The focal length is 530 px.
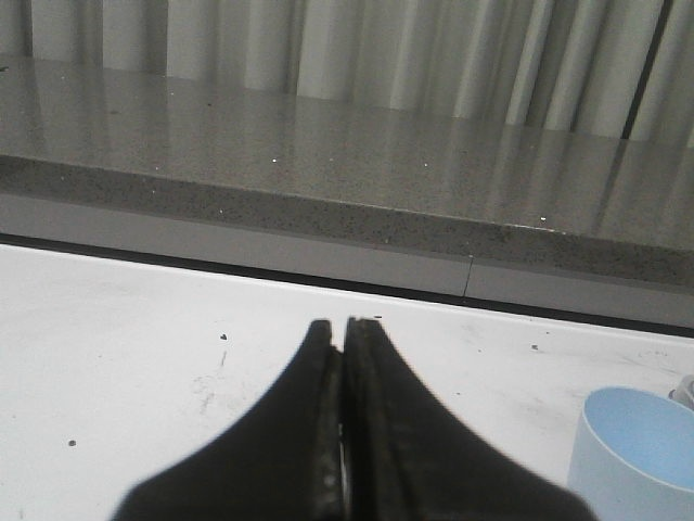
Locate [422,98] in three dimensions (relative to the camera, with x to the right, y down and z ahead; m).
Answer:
(0.161, -0.298, 1.149)

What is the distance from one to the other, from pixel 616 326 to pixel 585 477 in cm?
31.9

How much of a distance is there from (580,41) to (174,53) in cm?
82.3

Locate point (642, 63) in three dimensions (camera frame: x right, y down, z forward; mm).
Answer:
(583, -342, 1061)

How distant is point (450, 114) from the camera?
1.134 metres

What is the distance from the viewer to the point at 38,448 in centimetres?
32.2

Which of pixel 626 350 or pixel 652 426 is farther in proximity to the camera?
pixel 626 350

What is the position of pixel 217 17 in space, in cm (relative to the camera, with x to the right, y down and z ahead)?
(-27.2, -45.5, 111.6)

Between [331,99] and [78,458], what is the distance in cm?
93.4

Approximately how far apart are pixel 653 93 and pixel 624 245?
0.725m

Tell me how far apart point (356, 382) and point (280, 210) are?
1.430 ft

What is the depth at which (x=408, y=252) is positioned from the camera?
54.1 centimetres

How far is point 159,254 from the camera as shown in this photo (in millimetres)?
561

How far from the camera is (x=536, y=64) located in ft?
3.547

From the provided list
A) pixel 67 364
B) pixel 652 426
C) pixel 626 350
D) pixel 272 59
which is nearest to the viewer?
pixel 652 426

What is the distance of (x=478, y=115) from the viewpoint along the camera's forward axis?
44.84 inches

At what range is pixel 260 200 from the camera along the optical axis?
52.5 centimetres

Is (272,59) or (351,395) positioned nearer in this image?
(351,395)

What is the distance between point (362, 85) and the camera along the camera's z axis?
115.2 centimetres

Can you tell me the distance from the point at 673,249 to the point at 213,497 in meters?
0.559

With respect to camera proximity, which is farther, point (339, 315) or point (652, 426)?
point (339, 315)

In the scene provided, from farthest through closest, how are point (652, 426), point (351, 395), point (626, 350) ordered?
point (626, 350) → point (652, 426) → point (351, 395)

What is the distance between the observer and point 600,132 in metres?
1.117
